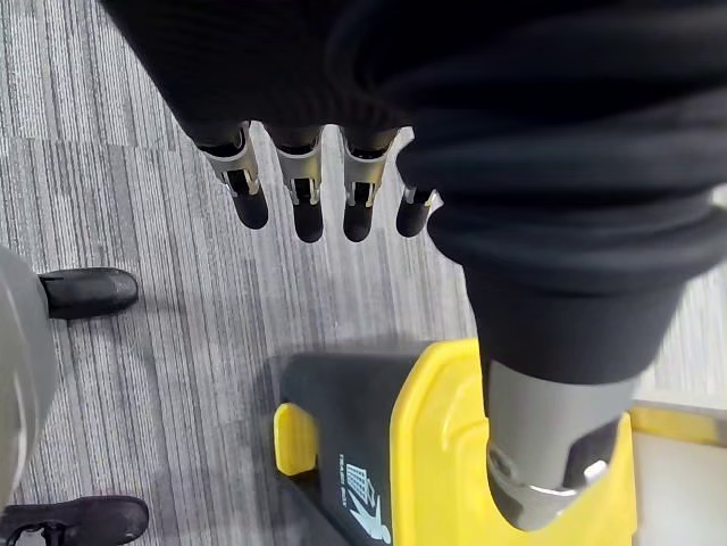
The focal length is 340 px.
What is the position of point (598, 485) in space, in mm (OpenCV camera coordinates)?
(220, 196, 332)

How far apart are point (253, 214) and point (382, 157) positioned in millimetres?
66

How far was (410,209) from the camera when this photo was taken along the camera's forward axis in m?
0.156

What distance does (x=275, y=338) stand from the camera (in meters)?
0.610

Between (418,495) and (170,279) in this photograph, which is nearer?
(418,495)

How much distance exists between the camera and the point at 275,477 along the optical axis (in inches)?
23.58

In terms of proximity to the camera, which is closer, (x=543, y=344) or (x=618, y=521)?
(x=543, y=344)

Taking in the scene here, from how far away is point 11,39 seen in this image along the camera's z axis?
456 mm

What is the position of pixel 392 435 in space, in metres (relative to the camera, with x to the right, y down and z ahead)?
(0.015, 0.110, 0.249)

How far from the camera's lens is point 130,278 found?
1.657 ft

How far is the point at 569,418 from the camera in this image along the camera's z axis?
0.233ft

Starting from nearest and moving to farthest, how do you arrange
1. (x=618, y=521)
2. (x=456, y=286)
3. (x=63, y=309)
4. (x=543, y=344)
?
1. (x=543, y=344)
2. (x=618, y=521)
3. (x=63, y=309)
4. (x=456, y=286)

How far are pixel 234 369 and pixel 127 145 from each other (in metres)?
0.382

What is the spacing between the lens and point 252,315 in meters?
0.593

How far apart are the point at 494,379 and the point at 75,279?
1.865 ft

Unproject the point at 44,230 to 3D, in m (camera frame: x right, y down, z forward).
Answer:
(-0.444, -0.071, 0.467)

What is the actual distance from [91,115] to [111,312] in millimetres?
288

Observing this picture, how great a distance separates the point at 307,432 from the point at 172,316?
0.287 metres

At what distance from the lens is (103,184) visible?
0.502 meters

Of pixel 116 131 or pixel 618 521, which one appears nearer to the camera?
pixel 618 521

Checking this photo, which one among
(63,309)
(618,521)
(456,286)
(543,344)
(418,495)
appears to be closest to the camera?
(543,344)

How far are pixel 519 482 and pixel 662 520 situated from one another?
1.568 ft

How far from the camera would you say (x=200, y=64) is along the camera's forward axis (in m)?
0.064
